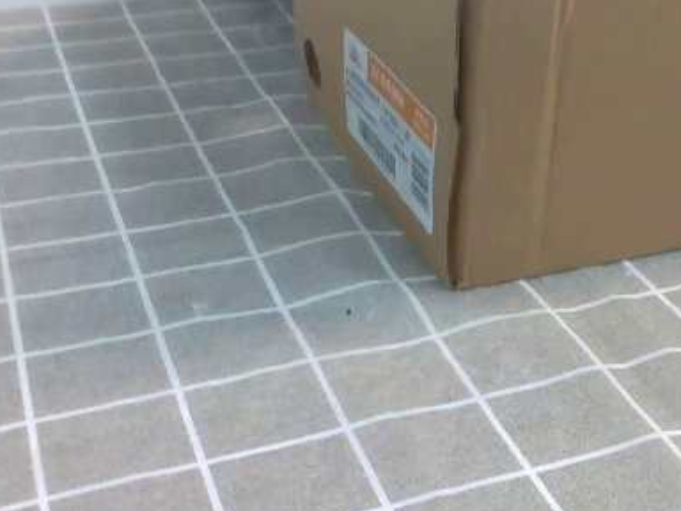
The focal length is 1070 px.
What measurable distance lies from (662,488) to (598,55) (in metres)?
0.15

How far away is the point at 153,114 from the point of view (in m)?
0.57

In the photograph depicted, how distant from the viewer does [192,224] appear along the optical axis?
46.8cm

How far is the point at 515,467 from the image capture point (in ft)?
1.09

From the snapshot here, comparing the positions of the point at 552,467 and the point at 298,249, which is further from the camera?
the point at 298,249

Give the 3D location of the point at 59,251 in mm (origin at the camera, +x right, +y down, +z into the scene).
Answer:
(-115, -1, 451)

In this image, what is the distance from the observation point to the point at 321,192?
49.2 cm

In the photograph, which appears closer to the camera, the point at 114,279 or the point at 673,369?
the point at 673,369

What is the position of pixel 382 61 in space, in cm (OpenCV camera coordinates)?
(1.7, -7.8, 43.8)

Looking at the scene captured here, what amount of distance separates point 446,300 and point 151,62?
0.29 metres

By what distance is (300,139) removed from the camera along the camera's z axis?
54.0 cm

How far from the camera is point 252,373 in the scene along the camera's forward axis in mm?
377

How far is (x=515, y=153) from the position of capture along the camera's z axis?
387 mm

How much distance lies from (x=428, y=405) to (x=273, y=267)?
0.348 feet

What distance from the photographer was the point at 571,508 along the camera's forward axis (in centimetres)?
31.7

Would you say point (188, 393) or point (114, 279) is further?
point (114, 279)

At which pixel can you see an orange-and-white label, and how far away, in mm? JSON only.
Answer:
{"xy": [391, 126], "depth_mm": 443}

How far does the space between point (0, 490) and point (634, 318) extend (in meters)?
0.23
